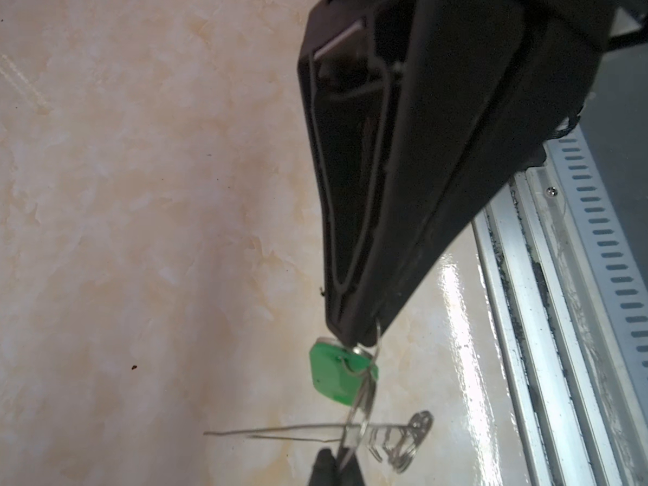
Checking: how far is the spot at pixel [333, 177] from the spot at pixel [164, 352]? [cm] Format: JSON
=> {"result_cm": 25.9}
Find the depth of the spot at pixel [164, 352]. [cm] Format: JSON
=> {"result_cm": 30.4}
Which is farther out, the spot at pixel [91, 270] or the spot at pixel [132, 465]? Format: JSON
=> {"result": "spot at pixel [91, 270]"}
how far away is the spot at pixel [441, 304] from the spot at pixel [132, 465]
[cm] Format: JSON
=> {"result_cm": 26.8}
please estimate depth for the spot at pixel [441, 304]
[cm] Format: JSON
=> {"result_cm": 30.8}
